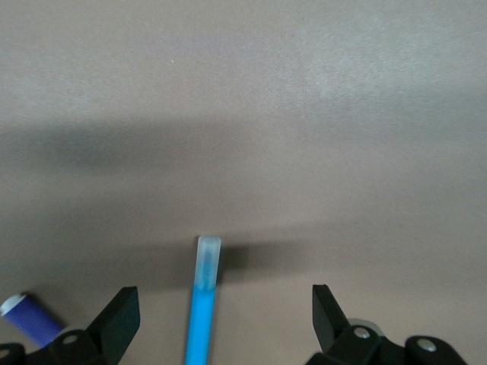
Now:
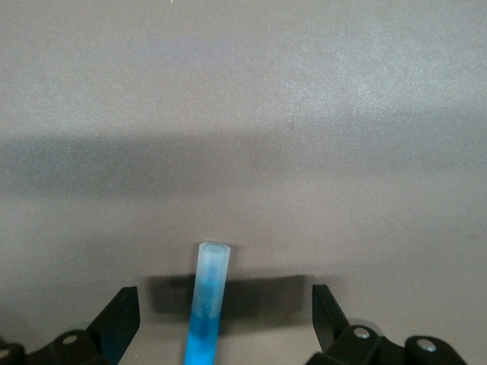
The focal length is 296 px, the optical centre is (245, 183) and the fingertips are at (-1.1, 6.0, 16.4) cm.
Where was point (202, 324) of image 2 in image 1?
[202, 294]
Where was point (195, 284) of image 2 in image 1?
[196, 265]
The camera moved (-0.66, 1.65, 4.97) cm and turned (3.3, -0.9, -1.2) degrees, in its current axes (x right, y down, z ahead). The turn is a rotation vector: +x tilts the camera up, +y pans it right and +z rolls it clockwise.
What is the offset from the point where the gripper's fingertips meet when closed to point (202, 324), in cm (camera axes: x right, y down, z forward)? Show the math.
In image 1: (202, 294)
Lens distortion: small
With the camera's turn undone = (202, 294) rotated by (-3.3, 0.9, 1.2) degrees = (203, 313)
Disparity in y = 313 - 324 = -11 px
Pixels from centre = 313 - 183 = 130 px
Depth = (focal length × move down - pixels from centre × move ahead) / disparity = (296 × 1.65 - 130 × 4.97) / (-11) = (488.4 - 646.1) / (-11) = -157.7 / (-11) = 14.3 cm
Right of the camera = (x - centre x) × depth / focal length = (202 - 245) × 14.3 / 296 = -2.1 cm
Down from the camera = (y - centre y) × depth / focal length = (324 - 183) × 14.3 / 296 = 6.8 cm
Offset = (right, down, depth) - fingertips = (-2.1, 6.8, 14.3) - (-1.1, 6.0, 16.4) = (-1.0, 0.8, -2.1) cm
If I closed now, would that point be between the fingertips? yes
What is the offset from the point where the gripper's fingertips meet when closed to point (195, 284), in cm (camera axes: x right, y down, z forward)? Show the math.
In image 1: (196, 265)
Lens distortion: small
With the camera's turn undone = (196, 265) rotated by (-3.3, 0.9, 1.2) degrees = (198, 282)
Disparity in x = 198 - 195 = 3 px, too small to triangulate
Estimated depth ≈ 14.6 cm
Right of the camera = (x - centre x) × depth / focal length = (195 - 245) × 14.6 / 296 = -2.5 cm
Down from the camera = (y - centre y) × depth / focal length = (284 - 183) × 14.6 / 296 = 5.0 cm
Offset = (right, down, depth) - fingertips = (-2.5, 5.0, 14.6) - (-1.1, 6.0, 16.4) = (-1.4, -1.0, -1.8) cm
If I closed now, would that point be between the fingertips? maybe
